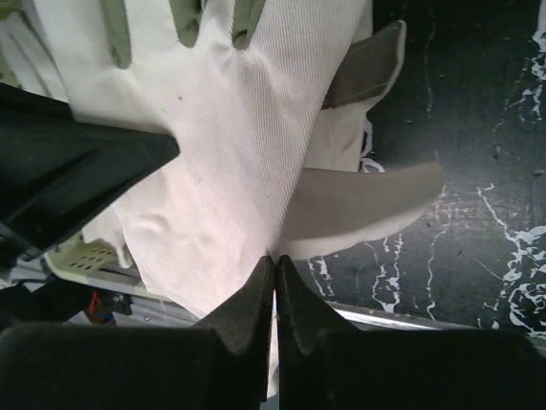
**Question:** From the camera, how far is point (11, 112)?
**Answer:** Roughly 15.5 cm from the viewpoint.

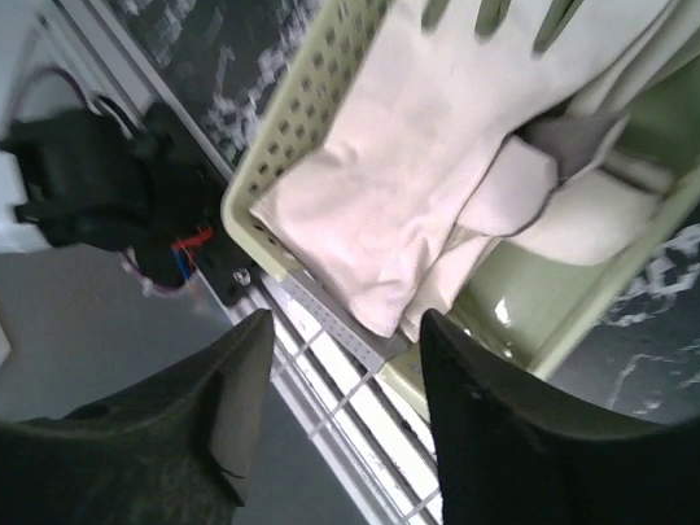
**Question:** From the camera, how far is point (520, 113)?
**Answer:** Roughly 25.7 cm from the viewpoint.

